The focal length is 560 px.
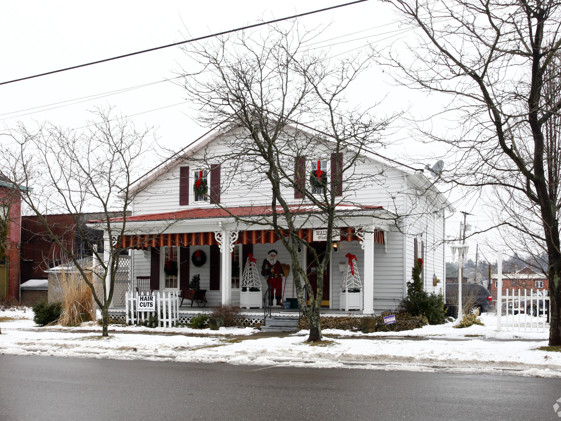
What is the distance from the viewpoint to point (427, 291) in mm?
20931

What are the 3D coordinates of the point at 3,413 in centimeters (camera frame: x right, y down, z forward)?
(-298, 219, 597)

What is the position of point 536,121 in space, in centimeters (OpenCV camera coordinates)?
(447, -155, 976)

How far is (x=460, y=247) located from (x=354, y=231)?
424 cm

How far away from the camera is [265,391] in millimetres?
7096

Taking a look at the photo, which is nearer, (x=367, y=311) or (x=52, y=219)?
(x=367, y=311)

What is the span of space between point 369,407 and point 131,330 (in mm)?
11320

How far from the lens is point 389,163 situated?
17.1 m

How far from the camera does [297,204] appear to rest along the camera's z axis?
57.8 ft

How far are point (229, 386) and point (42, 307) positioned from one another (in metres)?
12.5

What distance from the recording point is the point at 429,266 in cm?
2162

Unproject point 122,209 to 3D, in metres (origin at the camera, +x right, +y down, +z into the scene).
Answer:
(-5.49, -0.03, 19.31)

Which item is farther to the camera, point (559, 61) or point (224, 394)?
point (559, 61)

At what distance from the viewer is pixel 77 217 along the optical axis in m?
14.1

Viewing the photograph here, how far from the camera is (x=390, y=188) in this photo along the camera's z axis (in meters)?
17.5

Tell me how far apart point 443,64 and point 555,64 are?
194 centimetres

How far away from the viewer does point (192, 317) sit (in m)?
16.6

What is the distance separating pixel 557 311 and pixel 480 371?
2.78 m

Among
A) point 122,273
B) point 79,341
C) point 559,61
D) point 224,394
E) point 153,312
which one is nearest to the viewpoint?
point 224,394

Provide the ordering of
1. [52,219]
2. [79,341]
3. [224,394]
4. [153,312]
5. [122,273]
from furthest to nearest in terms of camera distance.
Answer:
1. [52,219]
2. [122,273]
3. [153,312]
4. [79,341]
5. [224,394]

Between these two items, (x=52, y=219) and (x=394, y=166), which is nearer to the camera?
(x=394, y=166)

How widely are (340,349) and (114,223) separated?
32.3 feet

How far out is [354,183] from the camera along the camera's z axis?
55.5 feet
